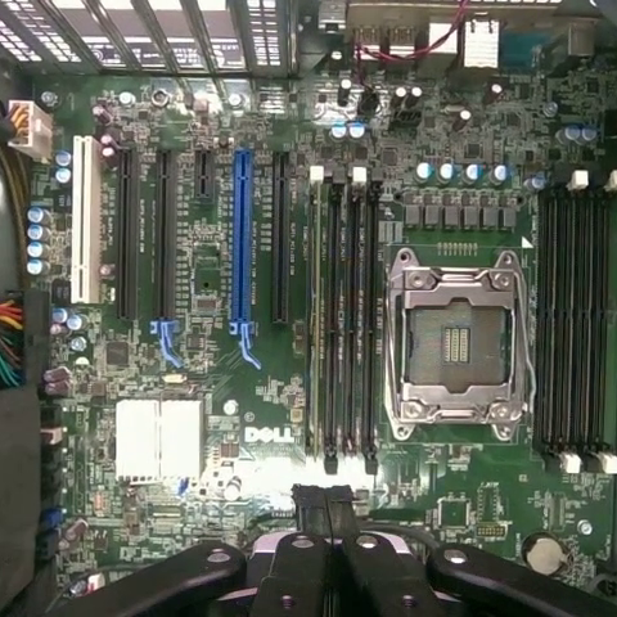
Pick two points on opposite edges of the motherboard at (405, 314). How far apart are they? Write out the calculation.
Actual size ≈ 30.6 cm
Opposite edges: (53, 307), (616, 319)
Size in pixels = √((616 − 53)² + (319 − 307)²) = 563 px
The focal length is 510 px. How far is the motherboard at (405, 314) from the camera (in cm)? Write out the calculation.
Depth = focal length × actual size ÷ size in pixels = 510 × 30.6 ÷ 563 = 27.7 cm
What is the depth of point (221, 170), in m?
0.273
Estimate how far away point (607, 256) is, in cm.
27.3
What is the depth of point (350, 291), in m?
0.274
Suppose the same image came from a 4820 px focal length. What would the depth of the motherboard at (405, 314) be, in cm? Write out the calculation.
Depth = focal length × actual size ÷ size in pixels = 4820 × 30.6 ÷ 563 = 262.0 cm
